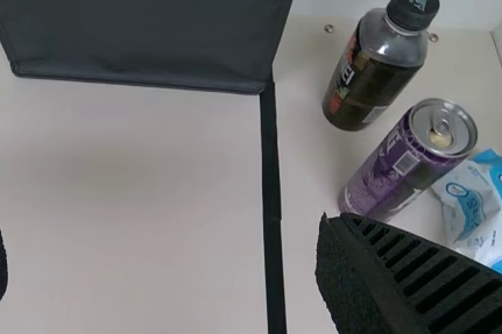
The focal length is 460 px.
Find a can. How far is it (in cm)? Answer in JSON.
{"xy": [435, 134], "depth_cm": 35.3}
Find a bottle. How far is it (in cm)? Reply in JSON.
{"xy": [383, 56], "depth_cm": 42.3}
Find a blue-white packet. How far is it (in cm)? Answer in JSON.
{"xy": [489, 211], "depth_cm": 42.4}
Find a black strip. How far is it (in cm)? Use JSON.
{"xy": [269, 140], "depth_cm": 51.8}
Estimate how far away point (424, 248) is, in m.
0.090
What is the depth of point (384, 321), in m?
0.077
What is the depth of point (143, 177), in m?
0.486
